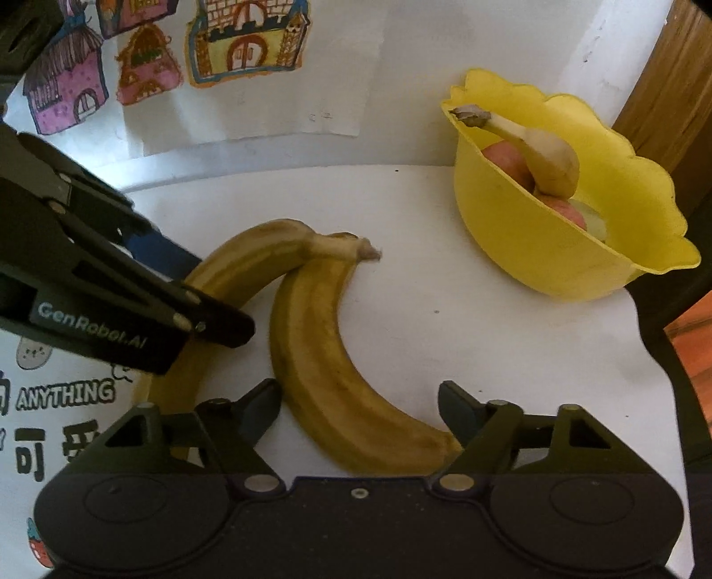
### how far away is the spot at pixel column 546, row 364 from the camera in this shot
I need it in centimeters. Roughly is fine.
The spot at pixel column 546, row 364 sits about 20 cm away.

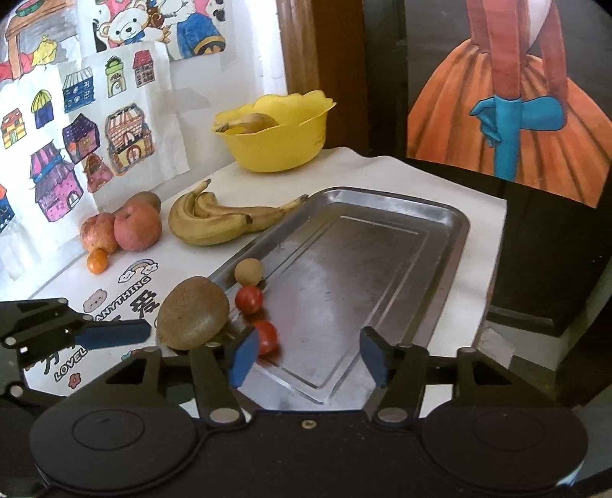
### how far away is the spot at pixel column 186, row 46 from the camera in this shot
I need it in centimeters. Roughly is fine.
The spot at pixel column 186, row 46 sits about 36 cm away.

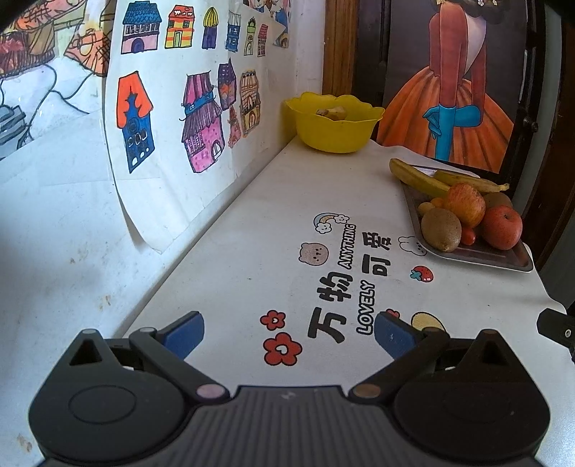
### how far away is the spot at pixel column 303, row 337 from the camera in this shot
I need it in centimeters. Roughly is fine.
The spot at pixel column 303, row 337 sits about 22 cm away.

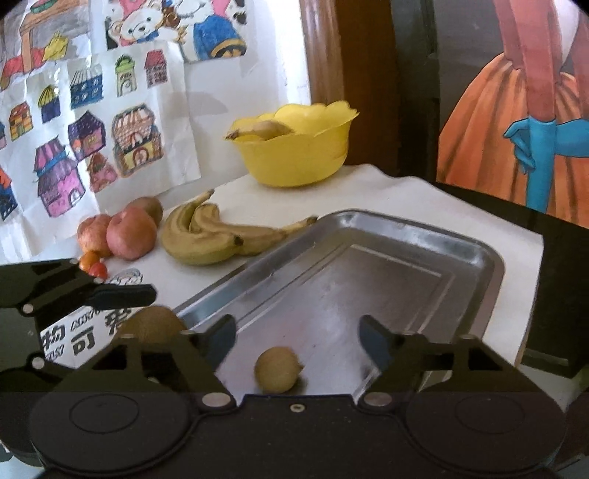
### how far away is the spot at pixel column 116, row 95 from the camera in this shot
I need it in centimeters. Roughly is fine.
The spot at pixel column 116, row 95 sits about 30 cm away.

